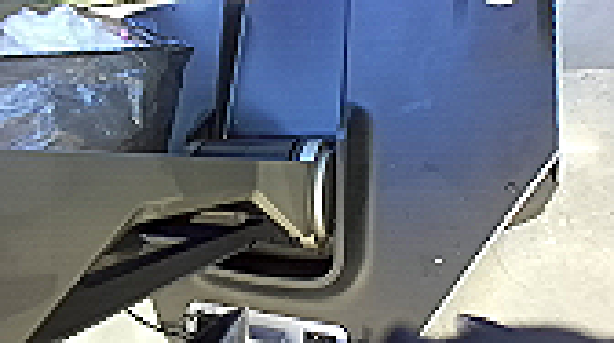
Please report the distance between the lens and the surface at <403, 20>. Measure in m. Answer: About 0.419m.
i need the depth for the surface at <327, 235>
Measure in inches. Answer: About 15.0in.
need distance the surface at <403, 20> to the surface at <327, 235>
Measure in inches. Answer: About 11.3in.
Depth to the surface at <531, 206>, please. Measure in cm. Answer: About 33.5cm.
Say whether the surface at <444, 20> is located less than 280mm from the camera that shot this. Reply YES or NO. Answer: NO.
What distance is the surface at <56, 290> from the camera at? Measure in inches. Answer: About 4.8in.
